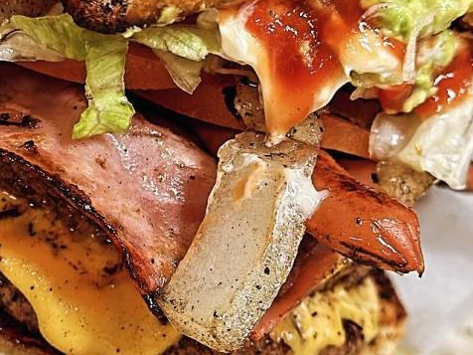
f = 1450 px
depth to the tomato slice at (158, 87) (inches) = 12
